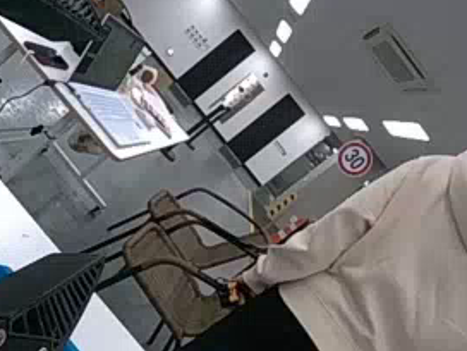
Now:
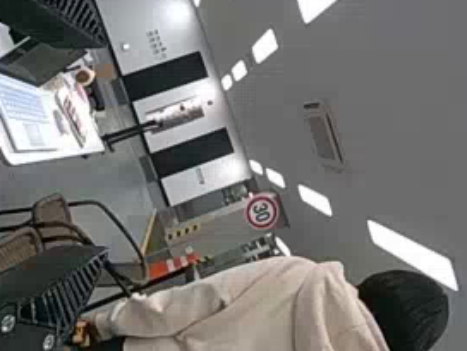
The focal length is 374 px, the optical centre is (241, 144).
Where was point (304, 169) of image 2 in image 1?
[384, 103]
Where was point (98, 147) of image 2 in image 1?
[183, 136]
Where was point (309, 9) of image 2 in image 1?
out of view
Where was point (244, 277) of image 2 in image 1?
[382, 191]
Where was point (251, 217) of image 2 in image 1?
[346, 167]
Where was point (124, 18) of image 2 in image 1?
[159, 24]
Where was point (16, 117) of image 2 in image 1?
[107, 118]
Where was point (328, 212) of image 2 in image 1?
[424, 137]
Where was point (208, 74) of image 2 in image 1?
[255, 48]
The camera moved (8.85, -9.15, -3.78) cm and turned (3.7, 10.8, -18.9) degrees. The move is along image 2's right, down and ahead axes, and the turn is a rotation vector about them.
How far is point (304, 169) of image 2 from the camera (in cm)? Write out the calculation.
In image 1: (384, 103)
Lens distortion: small
Without the rotation = (384, 103) rotated by (-3.7, -10.8, 18.9) degrees = (310, 163)
Parallax in x = 310 - 304 = 6 px, too small to triangulate
Estimated depth: about 563.9 cm
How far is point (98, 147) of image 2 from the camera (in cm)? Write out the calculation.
In image 1: (183, 136)
Lens distortion: small
Without the rotation = (183, 136) rotated by (-3.7, -10.8, 18.9) degrees = (111, 129)
Parallax in y = 129 - 147 = -18 px
Pixels from centre = 129 - 144 = -15 px
Depth = (focal length * move down - pixels from centre * move ahead) / parallax = (374 * (-9.15) - (-15) * (-3.78)) / (-18) = (-3422.1 - 56.7) / (-18) = -3478.8 / (-18) = 193.3 cm
